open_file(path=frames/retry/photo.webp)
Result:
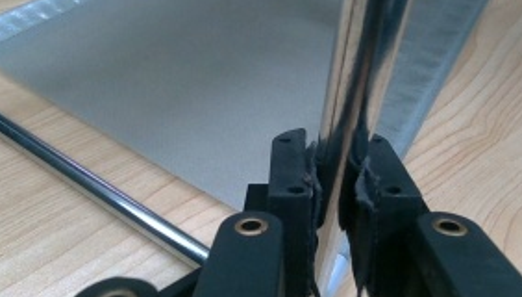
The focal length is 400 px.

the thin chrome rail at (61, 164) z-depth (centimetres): 20.0
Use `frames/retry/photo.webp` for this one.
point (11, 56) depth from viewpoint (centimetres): 25.7
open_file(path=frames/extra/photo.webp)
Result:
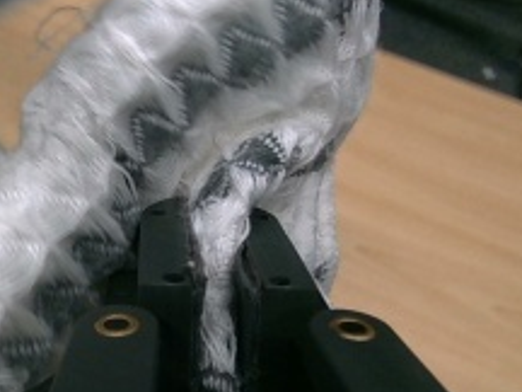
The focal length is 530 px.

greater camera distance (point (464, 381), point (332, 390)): point (464, 381)
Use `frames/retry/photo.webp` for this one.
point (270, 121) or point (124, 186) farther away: point (270, 121)
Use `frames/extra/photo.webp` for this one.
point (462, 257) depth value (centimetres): 31.3
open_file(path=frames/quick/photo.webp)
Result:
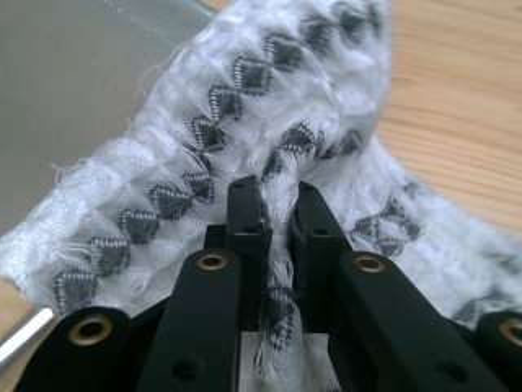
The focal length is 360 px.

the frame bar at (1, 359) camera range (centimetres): 10.8
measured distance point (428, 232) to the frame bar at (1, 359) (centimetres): 13.8
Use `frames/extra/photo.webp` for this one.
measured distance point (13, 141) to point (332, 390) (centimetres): 26.3
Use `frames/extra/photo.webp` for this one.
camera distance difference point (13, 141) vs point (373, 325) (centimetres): 20.1
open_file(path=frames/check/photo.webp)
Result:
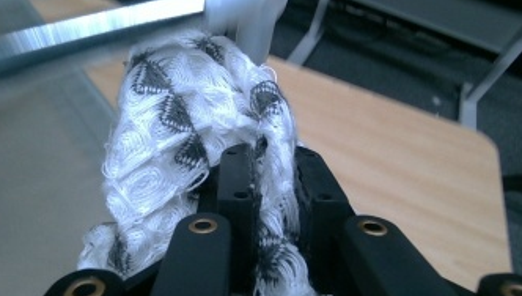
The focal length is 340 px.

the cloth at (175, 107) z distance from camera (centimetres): 10.3
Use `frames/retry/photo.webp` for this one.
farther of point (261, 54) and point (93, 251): point (261, 54)
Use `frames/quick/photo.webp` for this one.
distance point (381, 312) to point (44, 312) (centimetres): 9.0
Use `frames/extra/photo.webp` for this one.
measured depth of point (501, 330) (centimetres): 29.1
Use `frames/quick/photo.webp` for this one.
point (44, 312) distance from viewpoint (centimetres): 9.7
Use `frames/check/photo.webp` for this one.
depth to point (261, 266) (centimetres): 8.0
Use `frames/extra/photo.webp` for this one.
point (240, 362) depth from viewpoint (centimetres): 8.5
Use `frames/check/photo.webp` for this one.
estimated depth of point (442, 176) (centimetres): 33.5
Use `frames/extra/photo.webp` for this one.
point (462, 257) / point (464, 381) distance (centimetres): 7.2
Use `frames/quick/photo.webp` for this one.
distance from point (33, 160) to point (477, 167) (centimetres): 17.4
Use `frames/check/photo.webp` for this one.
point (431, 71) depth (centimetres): 164.5
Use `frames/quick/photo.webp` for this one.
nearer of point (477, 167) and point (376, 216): point (376, 216)
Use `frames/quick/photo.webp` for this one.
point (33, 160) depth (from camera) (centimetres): 13.7
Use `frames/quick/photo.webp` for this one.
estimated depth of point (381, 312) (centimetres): 6.0
